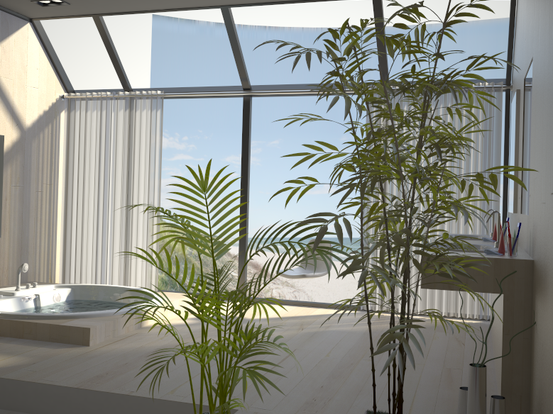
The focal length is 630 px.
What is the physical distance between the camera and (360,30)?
1.97m

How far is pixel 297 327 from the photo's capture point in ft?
16.6

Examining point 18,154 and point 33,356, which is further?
point 18,154

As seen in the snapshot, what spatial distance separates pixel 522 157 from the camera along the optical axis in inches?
157

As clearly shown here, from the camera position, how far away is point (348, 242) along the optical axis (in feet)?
53.4

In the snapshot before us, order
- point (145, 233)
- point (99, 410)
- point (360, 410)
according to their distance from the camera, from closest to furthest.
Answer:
point (360, 410) → point (99, 410) → point (145, 233)

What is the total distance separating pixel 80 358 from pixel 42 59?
3.68 metres

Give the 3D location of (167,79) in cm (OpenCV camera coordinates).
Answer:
(-275, -321, 1577)

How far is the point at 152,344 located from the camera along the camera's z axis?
14.3 feet

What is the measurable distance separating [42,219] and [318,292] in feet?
35.1

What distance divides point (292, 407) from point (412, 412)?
1.95 feet

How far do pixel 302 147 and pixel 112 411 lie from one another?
1345cm

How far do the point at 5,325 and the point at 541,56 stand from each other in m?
3.85

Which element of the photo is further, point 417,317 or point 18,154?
point 18,154

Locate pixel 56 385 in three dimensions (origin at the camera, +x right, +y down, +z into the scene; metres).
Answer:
(-1.18, 0.96, 3.41)

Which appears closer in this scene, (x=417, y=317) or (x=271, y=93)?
(x=417, y=317)

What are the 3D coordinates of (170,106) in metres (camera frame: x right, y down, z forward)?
(-2.67, -2.54, 15.83)

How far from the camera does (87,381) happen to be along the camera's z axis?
11.5 ft

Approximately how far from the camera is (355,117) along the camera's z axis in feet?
53.2

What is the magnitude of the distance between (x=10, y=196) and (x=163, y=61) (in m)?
10.3

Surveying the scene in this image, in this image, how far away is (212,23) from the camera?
16.1 metres

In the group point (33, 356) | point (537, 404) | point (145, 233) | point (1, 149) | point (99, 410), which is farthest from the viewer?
point (145, 233)

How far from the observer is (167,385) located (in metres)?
3.46
